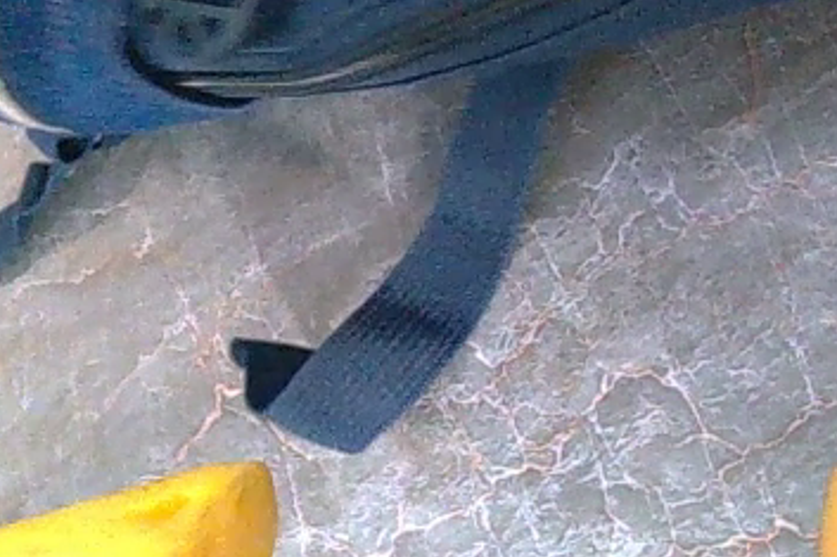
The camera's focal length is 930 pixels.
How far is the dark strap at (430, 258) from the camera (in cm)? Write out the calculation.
Actual size ≈ 9.3 cm
Endpoints: (277, 420), (542, 142)
Apparent size = sqrt((542 - 277)^2 + (420 - 142)^2) = 384 px
Distance = focal length * actual size / apparent size = 930 * 9.3 / 384 = 22.5 cm
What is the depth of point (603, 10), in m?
0.16
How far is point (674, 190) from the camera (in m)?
0.19
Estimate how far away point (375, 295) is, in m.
0.22
